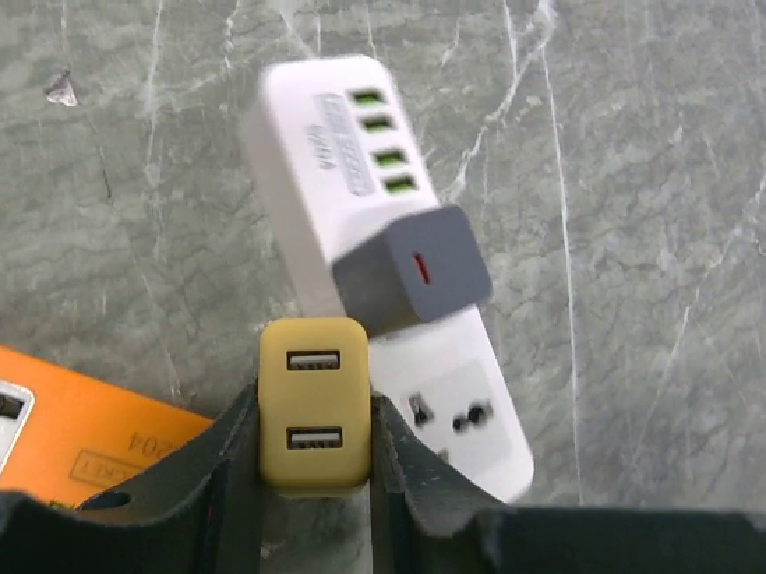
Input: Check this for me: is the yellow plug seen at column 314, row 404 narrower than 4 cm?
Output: yes
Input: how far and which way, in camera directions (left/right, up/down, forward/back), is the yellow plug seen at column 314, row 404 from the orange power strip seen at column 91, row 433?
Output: 5.5 cm right, then 0.8 cm up, then 0.9 cm back
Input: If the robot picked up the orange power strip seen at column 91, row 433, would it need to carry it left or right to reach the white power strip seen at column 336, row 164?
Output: right
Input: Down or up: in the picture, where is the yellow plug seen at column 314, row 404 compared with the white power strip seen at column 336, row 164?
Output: down
